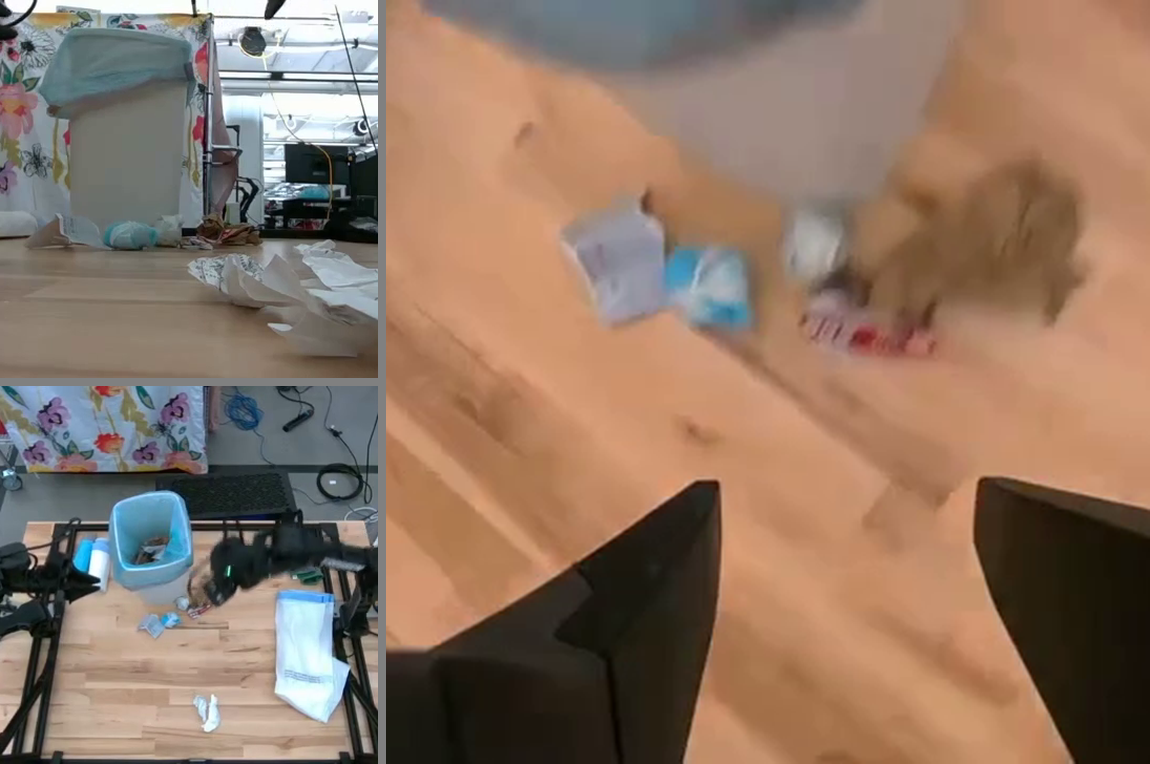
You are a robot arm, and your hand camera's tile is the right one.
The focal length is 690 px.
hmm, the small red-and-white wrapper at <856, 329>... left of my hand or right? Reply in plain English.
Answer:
Relative to the gripper, the small red-and-white wrapper at <856, 329> is on the right.
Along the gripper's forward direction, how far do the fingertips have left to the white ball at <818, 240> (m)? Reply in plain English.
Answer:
Looking down the gripper's axis, the fingertips are behind the white ball at <818, 240> by 0.272 m.
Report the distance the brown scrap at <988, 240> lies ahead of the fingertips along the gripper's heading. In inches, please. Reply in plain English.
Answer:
Along the gripper's pointing direction, the brown scrap at <988, 240> lies ahead of the fingertips by 10.7 in.
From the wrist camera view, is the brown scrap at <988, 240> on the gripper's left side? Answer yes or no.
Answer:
No.
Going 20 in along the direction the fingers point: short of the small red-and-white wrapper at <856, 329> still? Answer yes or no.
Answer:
No.
